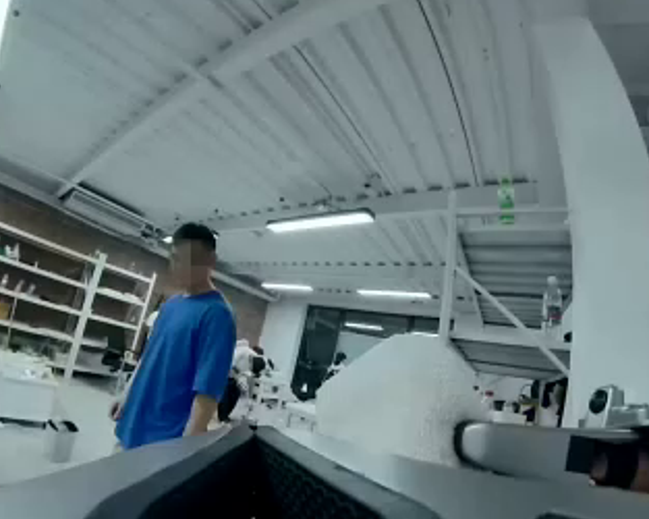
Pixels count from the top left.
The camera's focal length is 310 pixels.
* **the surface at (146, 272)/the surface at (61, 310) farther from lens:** the surface at (146, 272)
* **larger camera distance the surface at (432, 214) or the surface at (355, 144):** the surface at (432, 214)
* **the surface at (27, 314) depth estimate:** 3.0 m
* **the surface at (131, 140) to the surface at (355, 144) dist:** 1.9 m
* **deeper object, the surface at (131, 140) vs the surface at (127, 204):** the surface at (127, 204)
